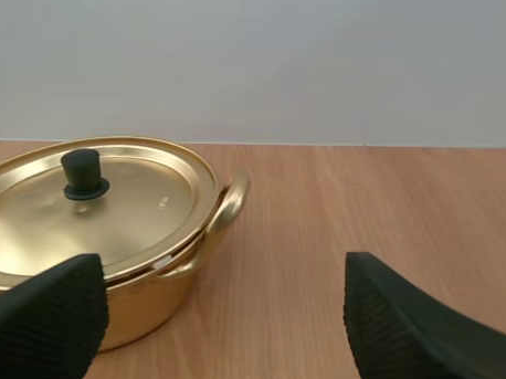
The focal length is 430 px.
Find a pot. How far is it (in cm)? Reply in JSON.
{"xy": [143, 299], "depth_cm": 24.2}
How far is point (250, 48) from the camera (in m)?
0.448
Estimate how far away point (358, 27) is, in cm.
43.8
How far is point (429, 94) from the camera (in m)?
0.476
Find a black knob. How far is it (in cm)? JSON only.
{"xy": [82, 174], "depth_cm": 26.1}
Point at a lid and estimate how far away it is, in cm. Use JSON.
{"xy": [136, 201], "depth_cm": 26.8}
